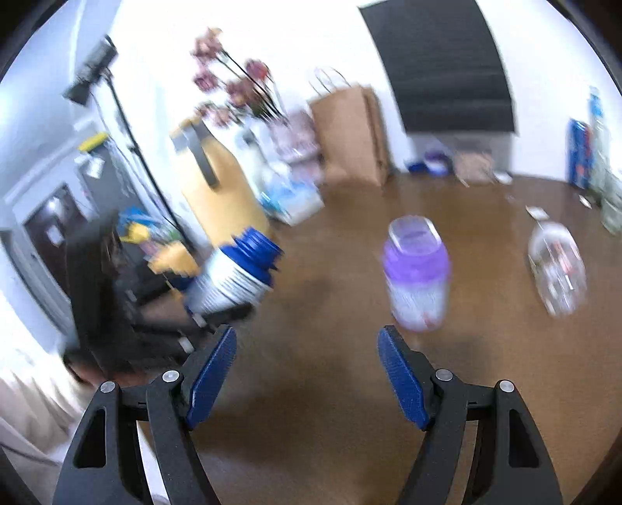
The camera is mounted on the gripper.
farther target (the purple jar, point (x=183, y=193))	Point (x=183, y=193)
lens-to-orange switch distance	Not found
